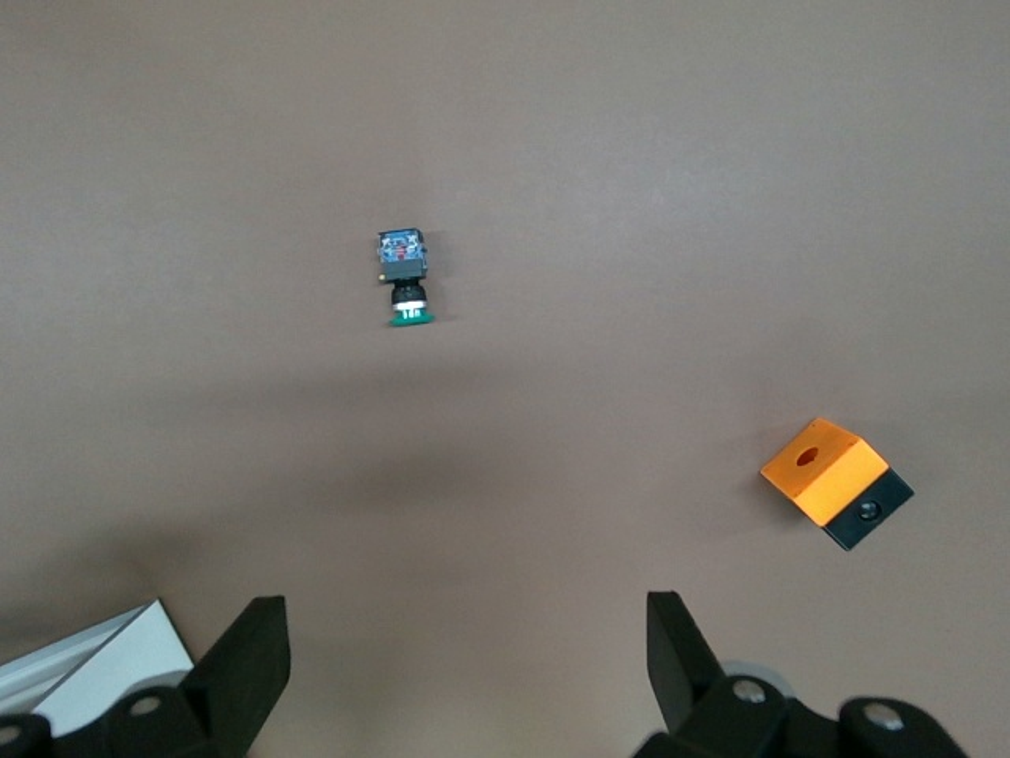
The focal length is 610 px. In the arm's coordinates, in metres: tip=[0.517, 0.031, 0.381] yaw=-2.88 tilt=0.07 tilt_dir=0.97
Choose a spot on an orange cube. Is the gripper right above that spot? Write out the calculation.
Orange cube: pixel (835, 477)
Going straight down, the gripper lands at: (516, 377)
Offset right in the image ≈ 0.254 m
Offset up in the image ≈ -0.069 m
Image right, in the arm's axes = (cos(yaw), sin(yaw)) = (cos(-2.88), sin(-2.88)) = (-0.966, -0.259)
Image up, in the arm's axes = (-sin(yaw), cos(yaw)) = (0.259, -0.966)
Move = offset right × image right + offset up × image up = 0.254 × (-0.966, -0.259) + (-0.069) × (0.259, -0.966) = (-0.263, 0.001) m
Goal = tip + move = (0.517, 0.031) + (-0.263, 0.001) = (0.254, 0.032) m
Length of the move = √((-0.263)² + 0.001²) = 0.263 m
Lined up (within 0.02 m)? 0.263 ≥ 0.02, so no
